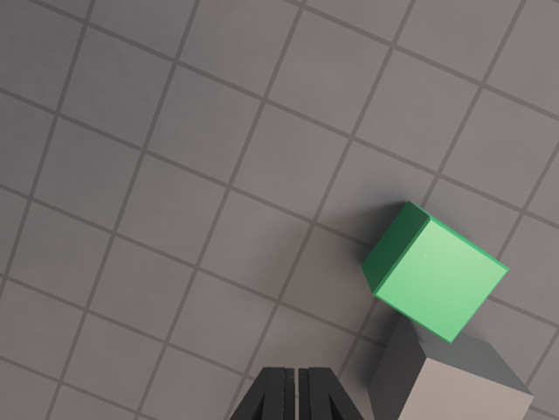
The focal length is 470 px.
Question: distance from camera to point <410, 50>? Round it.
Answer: about 23 centimetres

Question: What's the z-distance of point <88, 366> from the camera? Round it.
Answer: about 26 centimetres

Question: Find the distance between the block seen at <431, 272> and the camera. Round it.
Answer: about 20 centimetres

